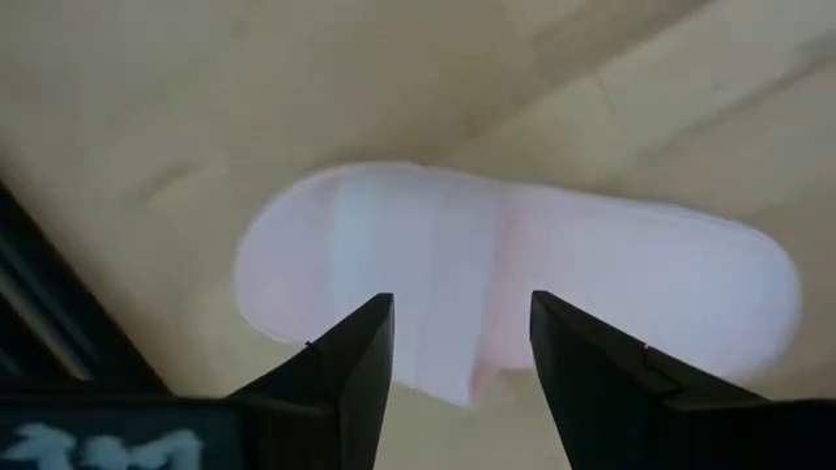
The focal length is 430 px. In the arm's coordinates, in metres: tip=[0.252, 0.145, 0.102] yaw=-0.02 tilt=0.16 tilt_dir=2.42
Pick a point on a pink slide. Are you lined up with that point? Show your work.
Pink slide: at (598, 243)
Going straight down, the gripper lands at: (467, 220)
Error right in the image ≈ 0.064 m
Error up in the image ≈ -0.008 m
Image right, in the arm's axes = (cos(yaw), sin(yaw)) = (cos(-0.02), sin(-0.02)) = (1.000, -0.020)
Image up, in the arm's axes = (-sin(yaw), cos(yaw)) = (0.020, 1.000)
Move = error right × image right + error up × image up = 0.064 × (1.000, -0.020) + (-0.008) × (0.020, 1.000) = (0.064, -0.009) m
Target = tip + move = (0.252, 0.145) + (0.064, -0.009) = (0.316, 0.136) m
Distance to move = √(0.064² + (-0.009)²) = 0.065 m
Lined up (within 0.02 m)? 0.065 ≥ 0.02, so no
